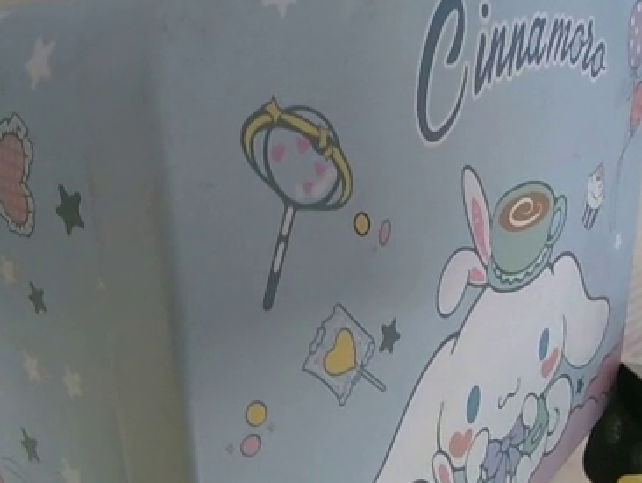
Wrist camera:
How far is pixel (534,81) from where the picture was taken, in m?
0.143 m

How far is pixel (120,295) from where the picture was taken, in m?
0.081 m

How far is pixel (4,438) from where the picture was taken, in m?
0.125 m

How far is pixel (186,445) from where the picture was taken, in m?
0.079 m

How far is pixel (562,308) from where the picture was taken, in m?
0.168 m

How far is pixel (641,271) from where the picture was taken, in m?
0.513 m

